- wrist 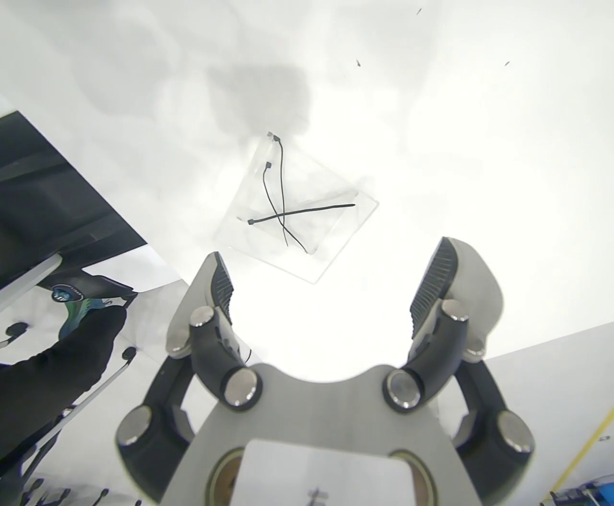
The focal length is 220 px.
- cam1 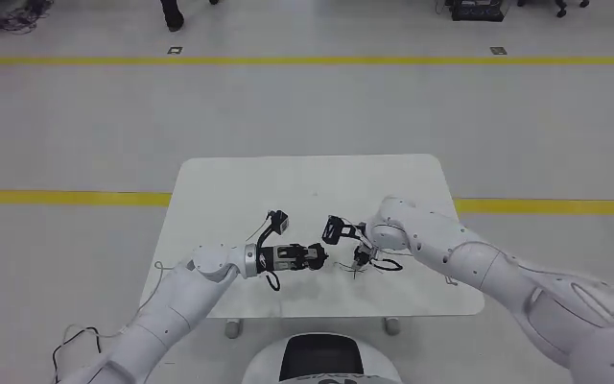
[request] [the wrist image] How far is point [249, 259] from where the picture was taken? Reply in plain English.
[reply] 22.4 cm.
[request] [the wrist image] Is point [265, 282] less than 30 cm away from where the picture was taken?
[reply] Yes
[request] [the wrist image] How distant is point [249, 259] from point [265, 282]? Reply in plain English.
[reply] Close to 3.5 cm.
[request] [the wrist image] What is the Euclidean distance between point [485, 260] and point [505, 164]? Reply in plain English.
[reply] ~11.1 cm
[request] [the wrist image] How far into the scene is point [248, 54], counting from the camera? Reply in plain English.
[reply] Roughly 14.5 cm.
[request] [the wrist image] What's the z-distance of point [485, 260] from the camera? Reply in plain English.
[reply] Somewhere near 24.9 cm.
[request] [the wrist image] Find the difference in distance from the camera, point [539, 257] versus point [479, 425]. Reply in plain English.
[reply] 18.8 cm, approximately.
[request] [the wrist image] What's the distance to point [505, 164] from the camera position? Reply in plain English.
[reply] Looks like 19.4 cm.
